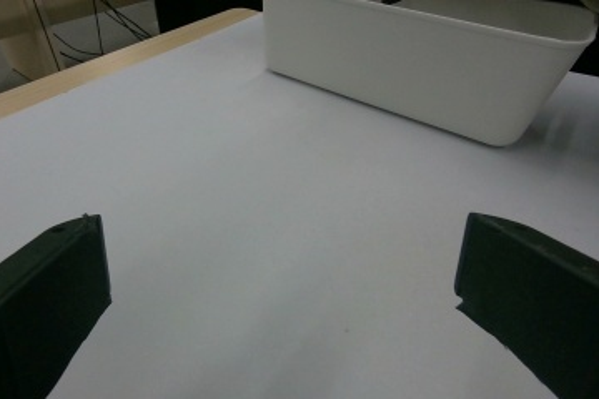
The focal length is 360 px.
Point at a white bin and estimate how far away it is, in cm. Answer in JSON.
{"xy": [460, 62], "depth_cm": 28.9}
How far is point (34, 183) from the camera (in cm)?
27.6
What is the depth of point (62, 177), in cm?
28.3
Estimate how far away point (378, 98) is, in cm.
35.0
